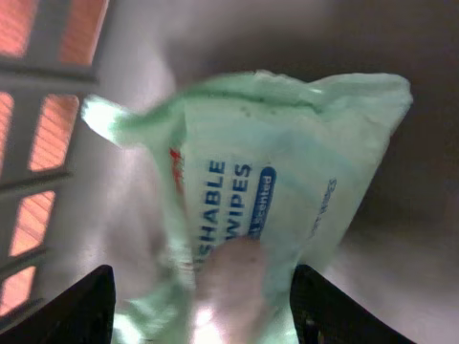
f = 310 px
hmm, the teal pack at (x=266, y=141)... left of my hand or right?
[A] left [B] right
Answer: B
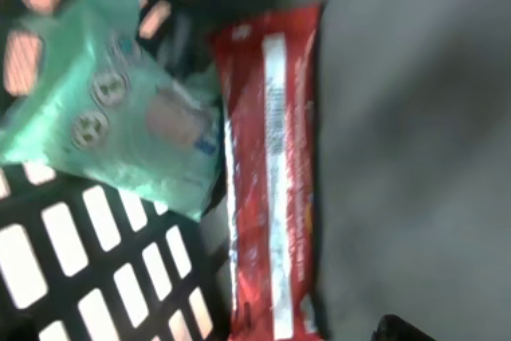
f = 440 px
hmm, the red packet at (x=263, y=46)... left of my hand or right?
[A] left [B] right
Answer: B
